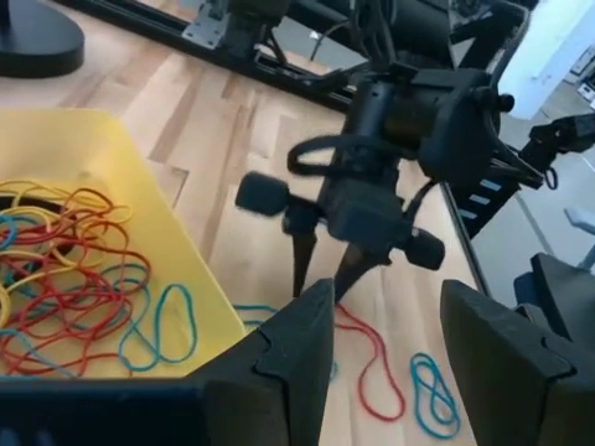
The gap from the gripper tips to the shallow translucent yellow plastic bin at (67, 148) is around 14.4 inches.
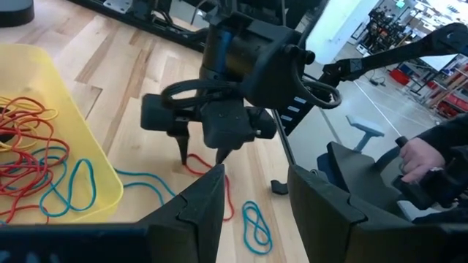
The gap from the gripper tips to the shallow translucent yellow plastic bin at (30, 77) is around 15.1 inches.
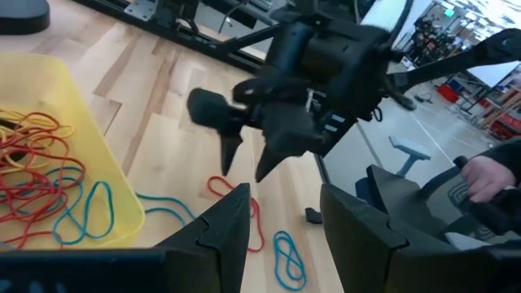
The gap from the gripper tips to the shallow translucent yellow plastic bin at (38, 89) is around 15.2 inches.
